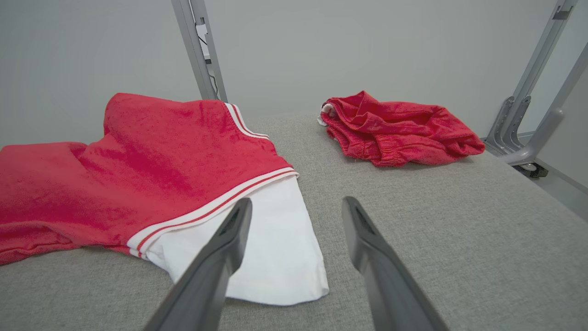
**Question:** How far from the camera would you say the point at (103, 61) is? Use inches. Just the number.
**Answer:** 21.1

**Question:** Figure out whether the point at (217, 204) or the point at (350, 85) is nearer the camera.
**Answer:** point at (217, 204)

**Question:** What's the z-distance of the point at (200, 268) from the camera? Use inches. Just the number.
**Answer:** 2.6

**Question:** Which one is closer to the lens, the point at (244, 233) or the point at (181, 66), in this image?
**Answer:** point at (244, 233)

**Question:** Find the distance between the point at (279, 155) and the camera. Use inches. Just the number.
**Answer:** 10.7

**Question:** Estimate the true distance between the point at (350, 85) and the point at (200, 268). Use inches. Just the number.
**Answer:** 28.0

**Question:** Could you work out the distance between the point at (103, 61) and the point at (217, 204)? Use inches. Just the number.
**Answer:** 24.1

